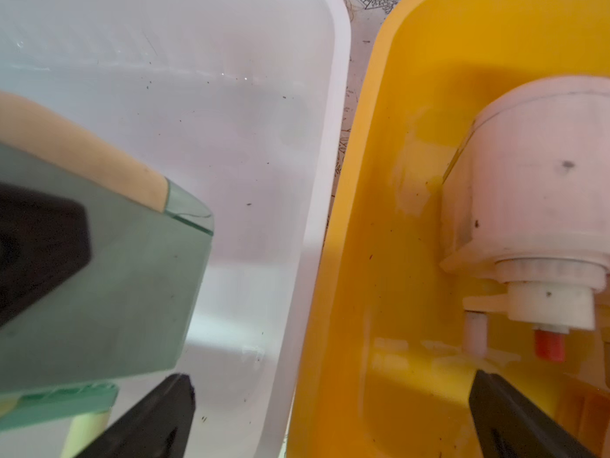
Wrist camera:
Find the distance between the point at 548,364 and the camera. Give it in centimetres. 15.0 cm.
Which would the camera see as farther away: the point at 144,431 or the point at 407,443? The point at 407,443.
Next: the point at 37,49 or the point at 462,59, which is closer to the camera? The point at 462,59.
distance from camera to the point at 394,374 (centimetres)? 16.1 cm.
